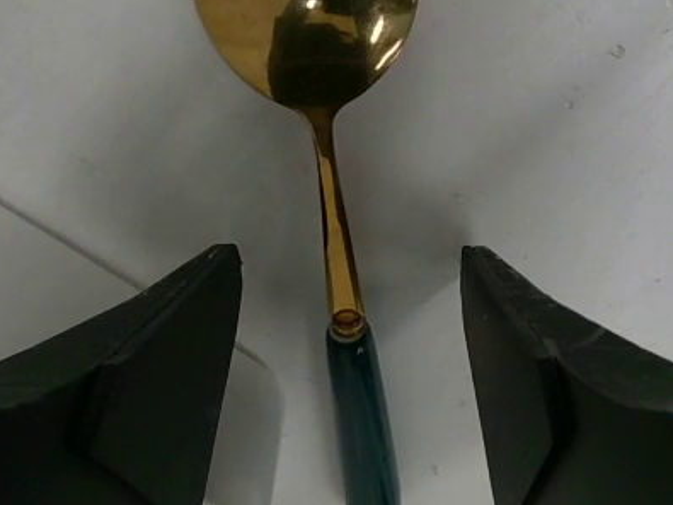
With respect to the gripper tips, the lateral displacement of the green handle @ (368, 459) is 0.5 cm to the right.
